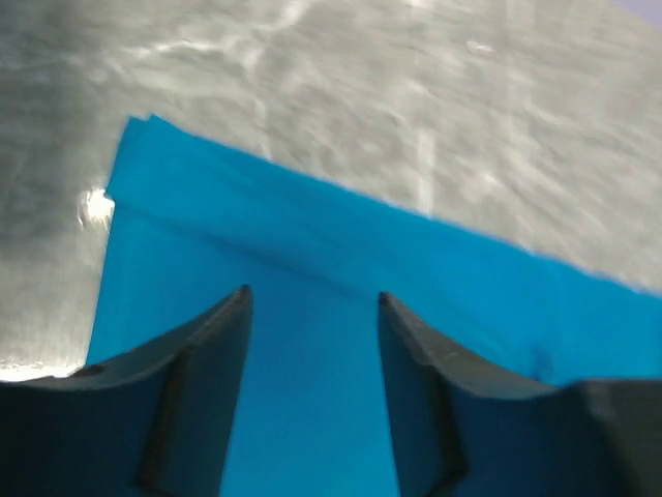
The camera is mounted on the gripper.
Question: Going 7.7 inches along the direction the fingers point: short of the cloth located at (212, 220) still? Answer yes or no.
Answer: No

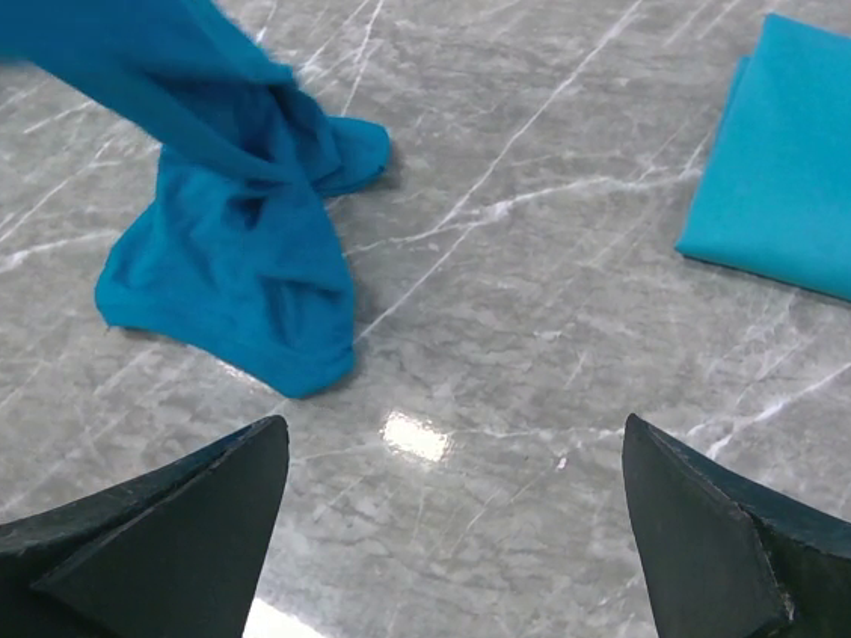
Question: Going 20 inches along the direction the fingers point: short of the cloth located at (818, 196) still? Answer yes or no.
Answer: No

